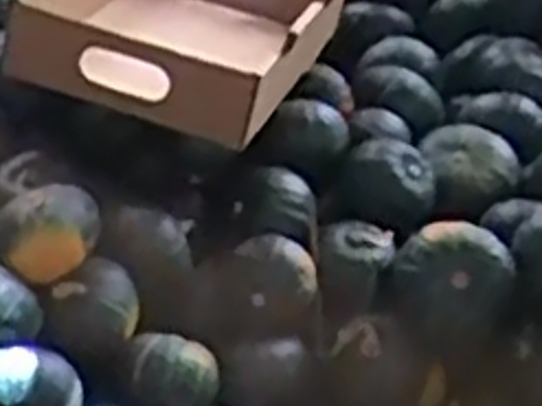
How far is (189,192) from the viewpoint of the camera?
1.089 m

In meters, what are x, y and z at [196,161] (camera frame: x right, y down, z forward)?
(-0.061, -0.034, 1.051)

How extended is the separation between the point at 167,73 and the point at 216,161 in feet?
0.308

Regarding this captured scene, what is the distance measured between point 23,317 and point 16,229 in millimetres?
67

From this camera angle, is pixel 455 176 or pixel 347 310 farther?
pixel 455 176

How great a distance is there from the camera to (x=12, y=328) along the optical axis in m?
0.887

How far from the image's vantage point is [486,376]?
1020 millimetres

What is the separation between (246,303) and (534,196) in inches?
10.18

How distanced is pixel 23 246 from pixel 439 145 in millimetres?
389

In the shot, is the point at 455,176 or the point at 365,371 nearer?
the point at 365,371

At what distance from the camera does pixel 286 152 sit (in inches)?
41.99

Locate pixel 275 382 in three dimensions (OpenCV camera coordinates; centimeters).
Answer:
(0.3, 13.8, 99.0)

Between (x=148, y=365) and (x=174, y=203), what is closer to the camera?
(x=148, y=365)

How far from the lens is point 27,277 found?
942 millimetres

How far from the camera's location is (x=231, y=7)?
1.246 m

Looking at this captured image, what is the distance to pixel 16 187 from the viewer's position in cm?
100.9

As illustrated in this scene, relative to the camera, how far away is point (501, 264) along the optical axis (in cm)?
98.9

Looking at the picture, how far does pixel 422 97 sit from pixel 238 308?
279 millimetres

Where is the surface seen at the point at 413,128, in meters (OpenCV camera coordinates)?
(0.121, -0.064, 1.128)

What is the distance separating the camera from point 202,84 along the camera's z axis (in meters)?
0.982

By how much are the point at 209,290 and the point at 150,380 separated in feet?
0.356
